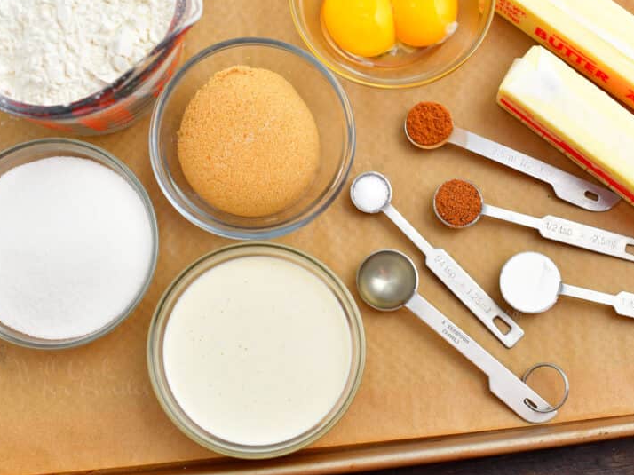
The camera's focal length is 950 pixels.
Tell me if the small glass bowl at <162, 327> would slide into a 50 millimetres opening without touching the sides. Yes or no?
no
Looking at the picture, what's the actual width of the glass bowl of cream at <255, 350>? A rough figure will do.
108 millimetres
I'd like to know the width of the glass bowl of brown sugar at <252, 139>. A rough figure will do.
103 millimetres
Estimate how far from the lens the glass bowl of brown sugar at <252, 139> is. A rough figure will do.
455 millimetres
